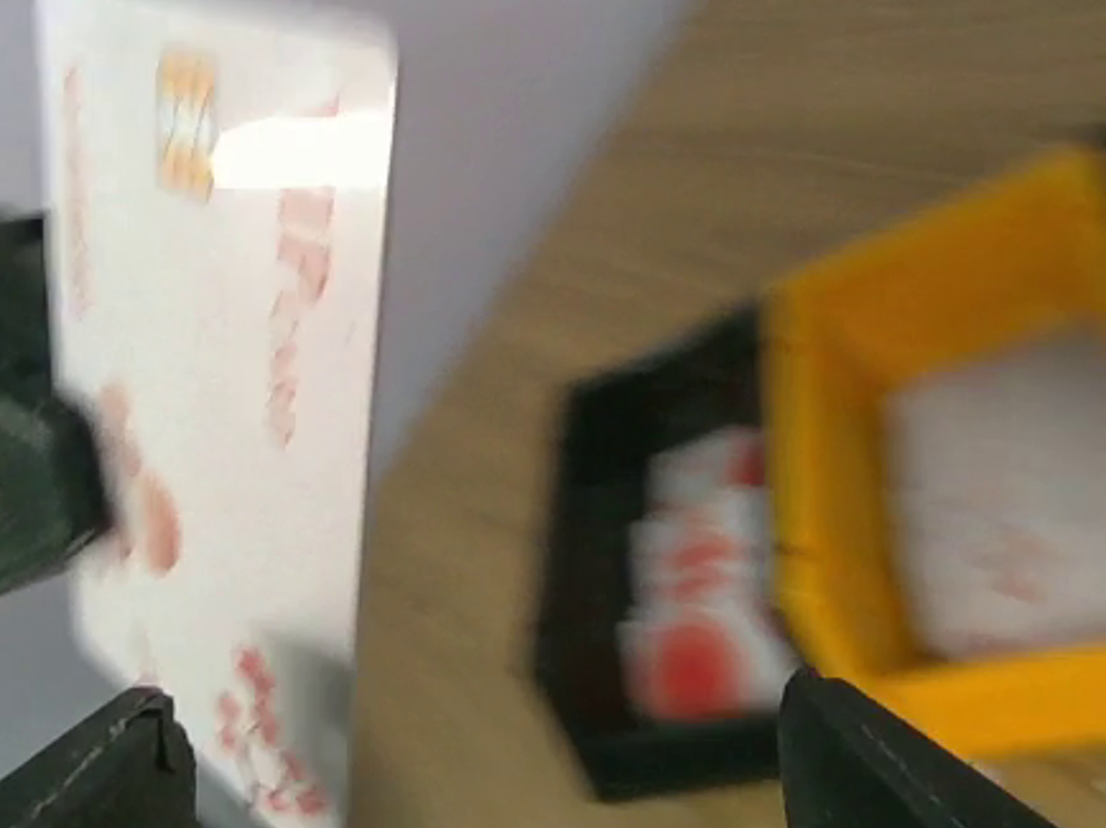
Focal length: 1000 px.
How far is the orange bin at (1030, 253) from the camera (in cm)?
33.7
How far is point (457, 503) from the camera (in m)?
0.64
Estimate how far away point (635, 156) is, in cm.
69.6
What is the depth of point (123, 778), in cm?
8.0
